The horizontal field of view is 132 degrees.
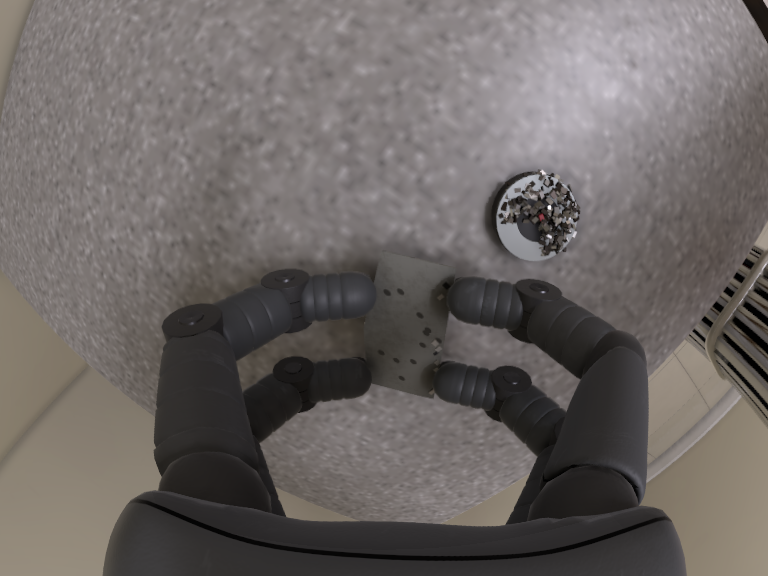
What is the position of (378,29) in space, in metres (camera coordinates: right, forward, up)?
(-0.002, 0.103, 0.101)

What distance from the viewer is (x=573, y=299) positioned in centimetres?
14.7

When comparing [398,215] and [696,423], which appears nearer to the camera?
[398,215]

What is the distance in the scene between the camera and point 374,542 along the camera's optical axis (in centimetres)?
2.8

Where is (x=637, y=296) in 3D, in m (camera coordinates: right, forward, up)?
(0.136, 0.143, -0.005)

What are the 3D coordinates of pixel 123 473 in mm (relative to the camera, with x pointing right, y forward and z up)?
(-440, 378, -313)

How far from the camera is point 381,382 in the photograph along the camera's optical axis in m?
0.136

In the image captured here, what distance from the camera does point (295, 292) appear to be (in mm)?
98

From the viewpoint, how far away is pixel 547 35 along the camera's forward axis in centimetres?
9.7

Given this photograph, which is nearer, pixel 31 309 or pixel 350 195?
pixel 350 195

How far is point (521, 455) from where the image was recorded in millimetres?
201

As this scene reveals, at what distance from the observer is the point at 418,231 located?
139mm

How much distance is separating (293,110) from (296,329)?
0.288ft

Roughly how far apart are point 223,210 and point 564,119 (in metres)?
0.156

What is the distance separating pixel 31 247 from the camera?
0.518ft

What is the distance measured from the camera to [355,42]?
0.106 metres

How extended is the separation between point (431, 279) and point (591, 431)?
0.076 meters

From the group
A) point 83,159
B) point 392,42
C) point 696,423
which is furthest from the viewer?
point 696,423

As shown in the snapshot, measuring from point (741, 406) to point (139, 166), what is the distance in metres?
2.426

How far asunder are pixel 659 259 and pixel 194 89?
0.244 meters

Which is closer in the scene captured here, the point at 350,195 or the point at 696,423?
the point at 350,195

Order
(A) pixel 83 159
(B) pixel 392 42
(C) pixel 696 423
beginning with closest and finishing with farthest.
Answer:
(B) pixel 392 42 → (A) pixel 83 159 → (C) pixel 696 423
